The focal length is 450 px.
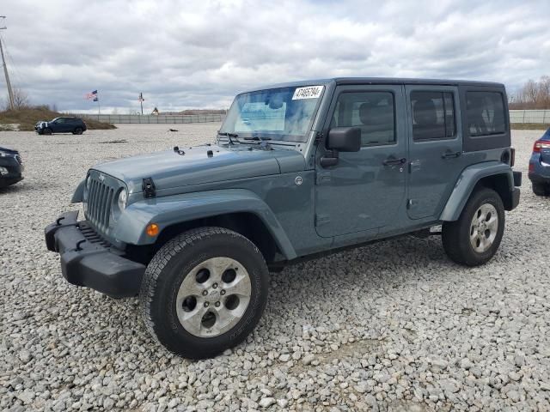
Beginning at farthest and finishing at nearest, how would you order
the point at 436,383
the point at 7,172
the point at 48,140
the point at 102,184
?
the point at 48,140
the point at 7,172
the point at 102,184
the point at 436,383

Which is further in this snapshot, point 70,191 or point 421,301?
point 70,191

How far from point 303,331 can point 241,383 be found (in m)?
0.78

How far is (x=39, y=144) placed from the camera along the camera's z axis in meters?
22.5

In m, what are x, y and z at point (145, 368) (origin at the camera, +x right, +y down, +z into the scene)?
(-0.88, 1.11, 3.04)

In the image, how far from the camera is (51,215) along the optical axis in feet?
24.0

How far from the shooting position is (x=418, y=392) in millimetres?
2775

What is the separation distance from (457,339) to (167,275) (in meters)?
2.21

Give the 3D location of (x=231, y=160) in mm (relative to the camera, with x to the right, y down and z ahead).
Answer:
(-324, -337, 3336)

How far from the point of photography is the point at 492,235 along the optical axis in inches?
194

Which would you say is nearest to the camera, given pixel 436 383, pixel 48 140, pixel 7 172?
pixel 436 383

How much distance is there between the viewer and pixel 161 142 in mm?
23672

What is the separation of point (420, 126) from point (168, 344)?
9.76 feet

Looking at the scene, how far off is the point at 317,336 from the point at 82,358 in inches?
67.8

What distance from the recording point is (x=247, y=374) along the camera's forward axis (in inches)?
118

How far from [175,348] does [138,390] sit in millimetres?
335

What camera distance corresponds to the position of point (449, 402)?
8.84 ft

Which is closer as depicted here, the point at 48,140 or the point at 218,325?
the point at 218,325

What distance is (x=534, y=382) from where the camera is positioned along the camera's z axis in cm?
285

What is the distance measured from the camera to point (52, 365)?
3.08m

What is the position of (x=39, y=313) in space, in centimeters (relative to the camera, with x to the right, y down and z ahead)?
(-201, 92, 382)

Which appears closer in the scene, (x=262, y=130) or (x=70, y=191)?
(x=262, y=130)

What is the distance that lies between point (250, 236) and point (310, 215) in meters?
0.51
